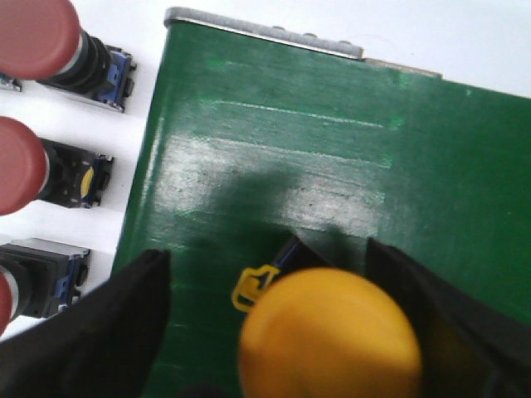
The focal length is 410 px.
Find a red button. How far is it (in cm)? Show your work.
Pixel: (22, 157)
Endpoints: (24, 125), (24, 206)
Size in the image = 206 - 125 = 81 px
Physical size ≈ 3.1 cm
Distance = focal length × physical size / size in the image = 410 × 3.1 / 81 = 15.7 cm
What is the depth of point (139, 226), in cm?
16.0
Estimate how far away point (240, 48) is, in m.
0.161
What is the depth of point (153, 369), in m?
0.157
